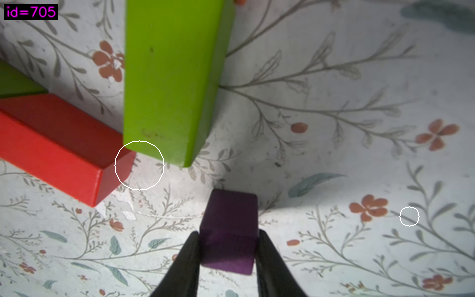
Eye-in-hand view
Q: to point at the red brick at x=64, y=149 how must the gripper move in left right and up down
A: left: 8.0 centimetres, up: 5.1 centimetres
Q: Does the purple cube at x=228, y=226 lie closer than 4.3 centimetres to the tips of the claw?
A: yep
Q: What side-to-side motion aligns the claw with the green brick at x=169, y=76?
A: left: 2.2 centimetres
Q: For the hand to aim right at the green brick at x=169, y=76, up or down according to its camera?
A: up
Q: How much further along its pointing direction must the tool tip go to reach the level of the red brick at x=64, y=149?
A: 0.7 centimetres
